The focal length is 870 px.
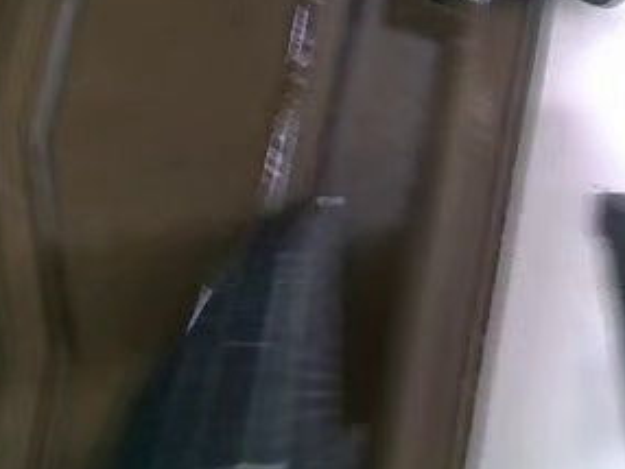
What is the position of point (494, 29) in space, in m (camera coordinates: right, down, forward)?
(0.026, -0.029, 0.119)

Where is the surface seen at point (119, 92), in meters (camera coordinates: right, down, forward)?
(-0.022, -0.016, 0.099)

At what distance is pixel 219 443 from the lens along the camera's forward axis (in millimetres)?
61

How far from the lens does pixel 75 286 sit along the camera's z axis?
95mm

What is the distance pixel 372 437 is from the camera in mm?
96

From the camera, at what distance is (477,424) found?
11.2 cm

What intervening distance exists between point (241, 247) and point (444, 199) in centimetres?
3.1

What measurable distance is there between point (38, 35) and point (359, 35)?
0.043m

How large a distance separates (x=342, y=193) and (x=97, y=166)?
3.0cm

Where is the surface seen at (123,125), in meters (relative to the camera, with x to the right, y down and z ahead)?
(-0.022, -0.013, 0.099)

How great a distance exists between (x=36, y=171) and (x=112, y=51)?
0.016 metres

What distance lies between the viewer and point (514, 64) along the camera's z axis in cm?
11.9

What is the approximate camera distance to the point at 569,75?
0.122m

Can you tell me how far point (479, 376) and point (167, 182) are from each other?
4.8 cm

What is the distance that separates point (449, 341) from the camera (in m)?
0.108

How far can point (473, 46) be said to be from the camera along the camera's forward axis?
0.387 ft

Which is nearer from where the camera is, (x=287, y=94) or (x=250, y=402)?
(x=250, y=402)

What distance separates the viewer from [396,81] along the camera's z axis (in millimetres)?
117

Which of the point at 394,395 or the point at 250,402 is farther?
the point at 394,395
